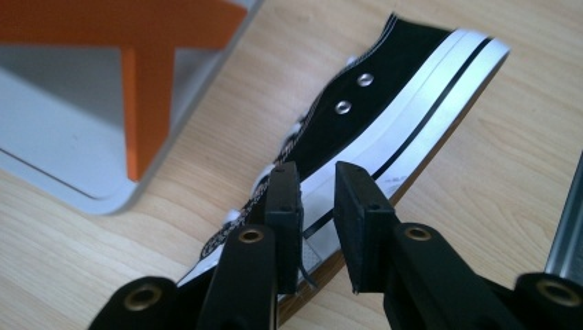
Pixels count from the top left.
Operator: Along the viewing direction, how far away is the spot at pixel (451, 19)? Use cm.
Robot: It's 23.8 centimetres away.
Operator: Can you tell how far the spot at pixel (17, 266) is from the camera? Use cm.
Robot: Depth: 18.5 centimetres.
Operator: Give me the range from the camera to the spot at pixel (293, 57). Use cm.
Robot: It's about 22.4 centimetres away.
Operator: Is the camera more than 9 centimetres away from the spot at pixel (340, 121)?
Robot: Yes
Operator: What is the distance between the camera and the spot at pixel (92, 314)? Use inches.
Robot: Approximately 7.2 inches.
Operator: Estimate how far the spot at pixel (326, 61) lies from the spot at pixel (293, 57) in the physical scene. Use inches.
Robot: Roughly 1.0 inches.
